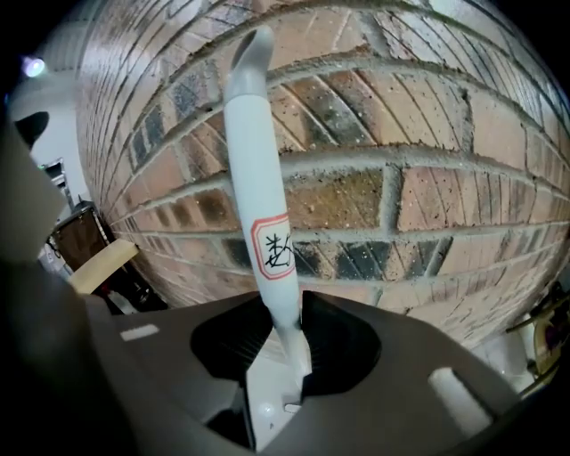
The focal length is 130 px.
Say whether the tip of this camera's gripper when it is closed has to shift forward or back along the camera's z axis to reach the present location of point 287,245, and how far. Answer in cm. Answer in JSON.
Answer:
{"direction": "back", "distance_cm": 4.0}

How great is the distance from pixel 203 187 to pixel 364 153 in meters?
0.141

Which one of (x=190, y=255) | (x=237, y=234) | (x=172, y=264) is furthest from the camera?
(x=172, y=264)

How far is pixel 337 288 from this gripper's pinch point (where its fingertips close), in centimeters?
7.1

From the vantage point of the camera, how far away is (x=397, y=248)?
95mm

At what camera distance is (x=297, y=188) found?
0.315ft

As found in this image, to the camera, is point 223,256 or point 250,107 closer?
point 250,107

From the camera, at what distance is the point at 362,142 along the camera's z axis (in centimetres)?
6.9

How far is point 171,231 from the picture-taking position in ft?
0.602

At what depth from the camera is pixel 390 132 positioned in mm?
60

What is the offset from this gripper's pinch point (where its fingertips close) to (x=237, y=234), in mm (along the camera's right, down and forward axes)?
(-46, -44, 32)

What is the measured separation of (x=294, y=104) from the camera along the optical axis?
6.8cm

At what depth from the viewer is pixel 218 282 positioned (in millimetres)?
214

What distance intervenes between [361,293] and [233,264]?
161mm

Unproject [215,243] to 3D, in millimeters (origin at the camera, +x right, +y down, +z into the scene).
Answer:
(-90, 22, 158)

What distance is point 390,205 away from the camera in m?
0.082

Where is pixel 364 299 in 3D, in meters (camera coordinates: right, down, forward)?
(0.091, 0.087, 0.134)

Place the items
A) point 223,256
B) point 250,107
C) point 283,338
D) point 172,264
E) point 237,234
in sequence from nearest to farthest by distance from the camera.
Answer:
point 250,107 → point 283,338 → point 237,234 → point 223,256 → point 172,264

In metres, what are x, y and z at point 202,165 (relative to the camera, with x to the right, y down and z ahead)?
(-0.079, -0.057, 0.107)

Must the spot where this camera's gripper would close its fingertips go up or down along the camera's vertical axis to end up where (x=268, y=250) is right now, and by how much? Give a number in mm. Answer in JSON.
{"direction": "up", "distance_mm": 41}

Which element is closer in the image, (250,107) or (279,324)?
(250,107)

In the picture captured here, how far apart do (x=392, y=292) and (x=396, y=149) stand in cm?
14.3

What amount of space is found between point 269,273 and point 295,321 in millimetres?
49

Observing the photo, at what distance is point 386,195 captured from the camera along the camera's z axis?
8.0cm

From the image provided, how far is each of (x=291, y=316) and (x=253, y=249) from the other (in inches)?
2.23

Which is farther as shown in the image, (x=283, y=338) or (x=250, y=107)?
(x=283, y=338)

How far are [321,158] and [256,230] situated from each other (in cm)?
6.2
